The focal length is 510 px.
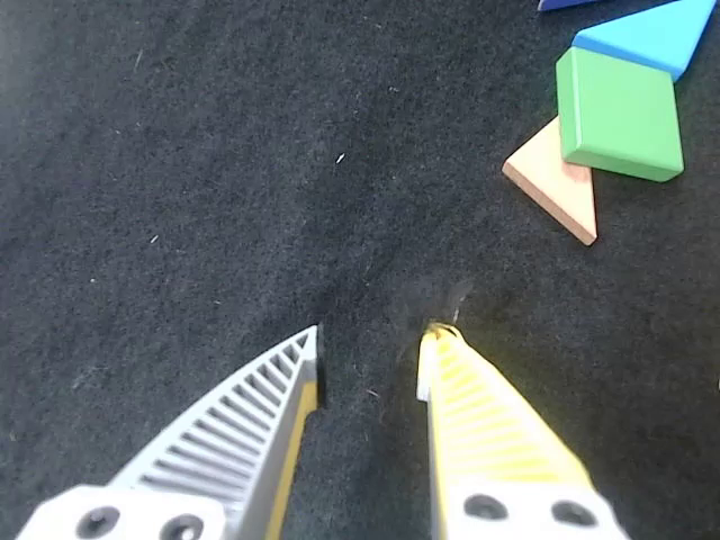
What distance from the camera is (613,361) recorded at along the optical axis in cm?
14.1

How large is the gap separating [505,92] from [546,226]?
46mm

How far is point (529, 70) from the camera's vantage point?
165 millimetres

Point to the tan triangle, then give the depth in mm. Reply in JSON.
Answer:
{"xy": [557, 180], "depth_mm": 148}

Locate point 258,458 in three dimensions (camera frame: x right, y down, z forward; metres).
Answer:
(-0.015, 0.033, 0.088)

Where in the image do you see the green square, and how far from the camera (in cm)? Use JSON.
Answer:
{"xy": [621, 113], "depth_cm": 14.4}

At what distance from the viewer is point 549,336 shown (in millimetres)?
144

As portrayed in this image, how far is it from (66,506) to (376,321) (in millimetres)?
95

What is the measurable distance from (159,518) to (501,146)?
0.14 meters

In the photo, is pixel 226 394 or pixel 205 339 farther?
pixel 205 339

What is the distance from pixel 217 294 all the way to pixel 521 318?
0.09 m

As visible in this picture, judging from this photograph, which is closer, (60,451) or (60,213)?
(60,451)

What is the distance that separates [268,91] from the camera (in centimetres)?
17.5

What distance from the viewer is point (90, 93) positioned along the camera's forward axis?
184 mm

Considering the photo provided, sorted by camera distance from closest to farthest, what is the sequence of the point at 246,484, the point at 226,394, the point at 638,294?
the point at 246,484 → the point at 226,394 → the point at 638,294

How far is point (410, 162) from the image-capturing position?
0.16 meters

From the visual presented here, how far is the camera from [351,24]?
7.00 inches

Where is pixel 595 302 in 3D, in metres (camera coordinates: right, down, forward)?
(0.070, 0.011, 0.145)

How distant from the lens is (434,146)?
0.533 feet
